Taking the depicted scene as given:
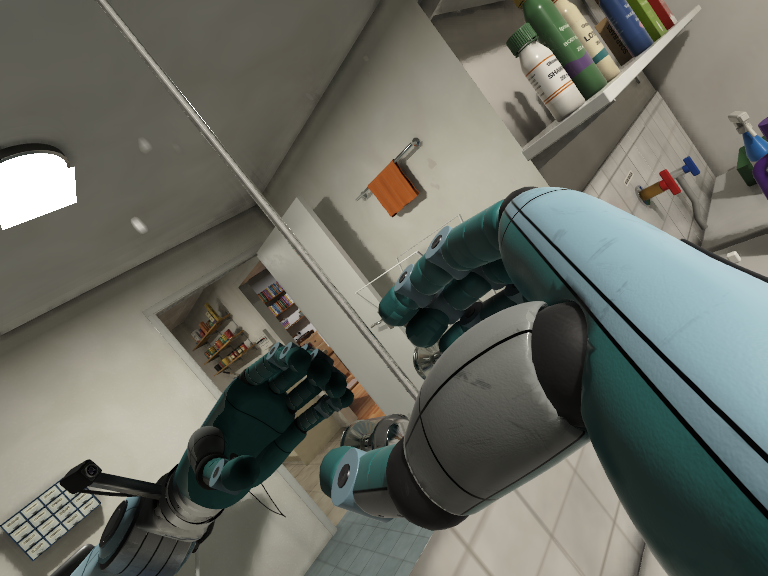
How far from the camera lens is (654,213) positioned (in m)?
1.102

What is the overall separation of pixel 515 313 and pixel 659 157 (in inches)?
59.44

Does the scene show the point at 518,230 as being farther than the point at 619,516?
No

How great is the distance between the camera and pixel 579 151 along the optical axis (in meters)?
0.994

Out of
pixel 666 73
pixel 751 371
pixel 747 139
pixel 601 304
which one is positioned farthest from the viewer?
pixel 666 73

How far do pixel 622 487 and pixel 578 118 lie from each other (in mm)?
616

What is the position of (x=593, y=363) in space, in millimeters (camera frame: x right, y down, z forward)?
(37, 13, 74)

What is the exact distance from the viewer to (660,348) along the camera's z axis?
0.064 meters

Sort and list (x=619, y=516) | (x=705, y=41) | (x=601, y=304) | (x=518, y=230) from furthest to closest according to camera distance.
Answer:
(x=705, y=41)
(x=619, y=516)
(x=518, y=230)
(x=601, y=304)

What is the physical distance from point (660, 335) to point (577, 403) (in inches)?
0.85

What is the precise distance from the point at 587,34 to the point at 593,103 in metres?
0.200

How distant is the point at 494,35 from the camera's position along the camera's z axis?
3.136 feet

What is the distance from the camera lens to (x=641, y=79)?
4.951 ft

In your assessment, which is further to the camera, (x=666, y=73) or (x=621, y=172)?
(x=666, y=73)

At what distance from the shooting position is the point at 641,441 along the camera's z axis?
6.2cm

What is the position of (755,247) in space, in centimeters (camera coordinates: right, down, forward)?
(91.3, -10.0, 102.1)

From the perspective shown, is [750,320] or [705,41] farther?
[705,41]

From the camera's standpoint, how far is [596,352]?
0.074 m

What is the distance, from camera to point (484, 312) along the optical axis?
0.708ft

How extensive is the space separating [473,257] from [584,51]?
2.087 feet

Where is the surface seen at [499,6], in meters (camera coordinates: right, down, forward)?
(0.286, -0.697, 1.029)

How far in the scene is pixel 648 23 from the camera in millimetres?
959

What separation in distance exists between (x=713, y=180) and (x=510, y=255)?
1.900 m
